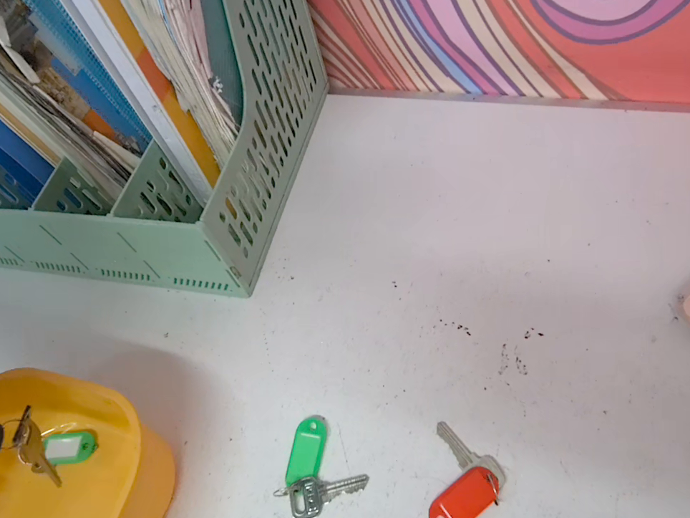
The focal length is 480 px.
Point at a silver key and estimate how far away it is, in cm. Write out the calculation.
Location: (310, 491)
Opposite edges: (291, 506), (361, 474)
Size in the image = √((361 − 291)² + (506 − 474)²) = 77 px
True size ≈ 5.1 cm
Depth = focal length × true size / size in the image = 480 × 5.1 / 77 = 31.8 cm
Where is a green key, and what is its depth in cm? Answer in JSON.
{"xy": [310, 440], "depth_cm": 33.8}
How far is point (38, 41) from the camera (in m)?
0.346
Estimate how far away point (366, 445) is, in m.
0.332
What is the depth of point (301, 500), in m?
0.321
